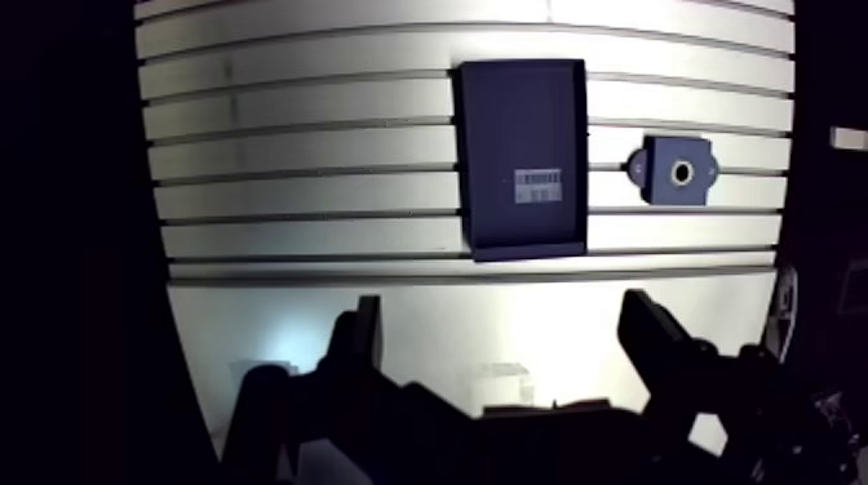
In the real scene, the slotted table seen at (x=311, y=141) and the flat dark rectangular tray seen at (x=522, y=156) are separated by 22.4 cm, point to point.
For the flat dark rectangular tray, the width is 13.7 cm.
Measured end to end, the flat dark rectangular tray is approximately 20.9 cm.
By my estimate, the flat dark rectangular tray is 50.6 cm from the camera.
